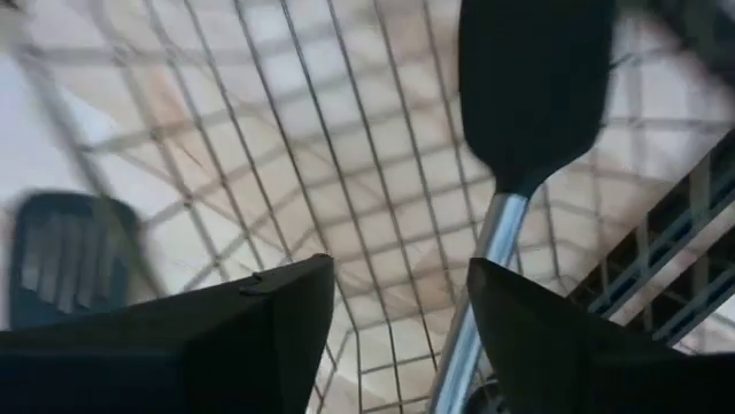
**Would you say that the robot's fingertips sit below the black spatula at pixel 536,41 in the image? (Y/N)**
Y.

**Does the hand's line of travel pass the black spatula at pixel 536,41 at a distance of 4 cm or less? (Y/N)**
N.

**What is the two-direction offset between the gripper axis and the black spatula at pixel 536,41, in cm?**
6.2 right; 6.7 up

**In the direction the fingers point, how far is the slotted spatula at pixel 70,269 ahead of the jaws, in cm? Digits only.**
11.4

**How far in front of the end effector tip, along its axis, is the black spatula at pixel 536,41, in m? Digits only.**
0.079

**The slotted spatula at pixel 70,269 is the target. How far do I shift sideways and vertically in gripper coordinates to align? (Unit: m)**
0.204 left; 0.065 down

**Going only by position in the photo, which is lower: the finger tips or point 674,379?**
Point 674,379.

